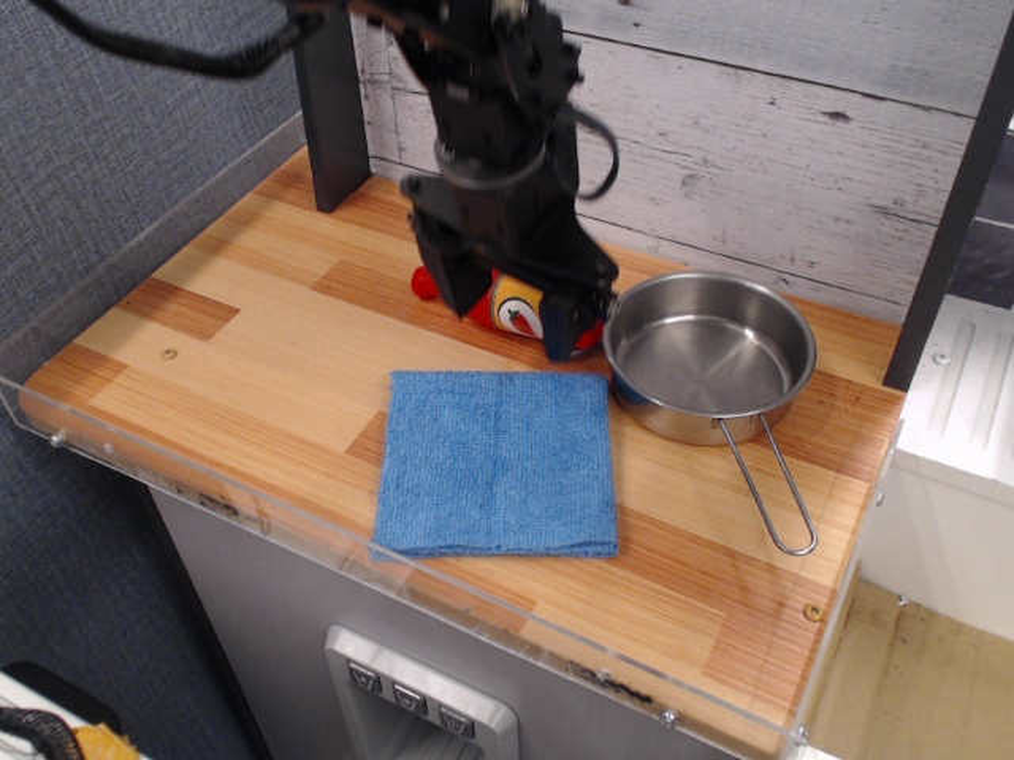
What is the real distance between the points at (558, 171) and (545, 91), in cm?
5.3
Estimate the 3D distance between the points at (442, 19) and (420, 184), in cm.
14.6
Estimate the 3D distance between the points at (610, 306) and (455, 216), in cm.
7.3
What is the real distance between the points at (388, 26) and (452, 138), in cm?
6.6
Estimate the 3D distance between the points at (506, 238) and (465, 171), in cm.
3.8
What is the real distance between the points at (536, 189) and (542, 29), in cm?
7.2
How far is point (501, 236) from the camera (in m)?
0.37
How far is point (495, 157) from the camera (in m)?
0.34
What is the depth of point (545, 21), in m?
0.30
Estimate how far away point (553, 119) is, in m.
0.34
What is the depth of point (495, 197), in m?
0.35
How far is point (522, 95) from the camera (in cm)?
30.7
